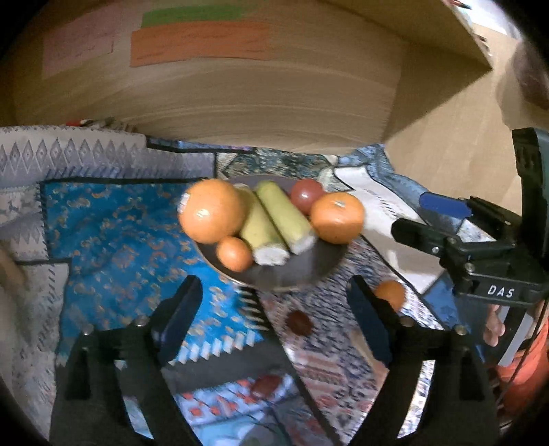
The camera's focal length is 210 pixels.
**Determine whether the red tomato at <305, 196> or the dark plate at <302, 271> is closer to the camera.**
the dark plate

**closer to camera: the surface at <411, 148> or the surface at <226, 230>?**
the surface at <226, 230>

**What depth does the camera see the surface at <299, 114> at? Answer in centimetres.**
approx. 34.5 centimetres

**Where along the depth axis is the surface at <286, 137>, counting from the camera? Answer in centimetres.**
approx. 36.9 centimetres

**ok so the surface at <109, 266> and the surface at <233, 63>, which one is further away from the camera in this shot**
the surface at <233, 63>

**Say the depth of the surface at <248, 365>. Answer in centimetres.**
approx. 14.1 centimetres

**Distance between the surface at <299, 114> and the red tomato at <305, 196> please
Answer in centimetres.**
approx. 18.3 centimetres

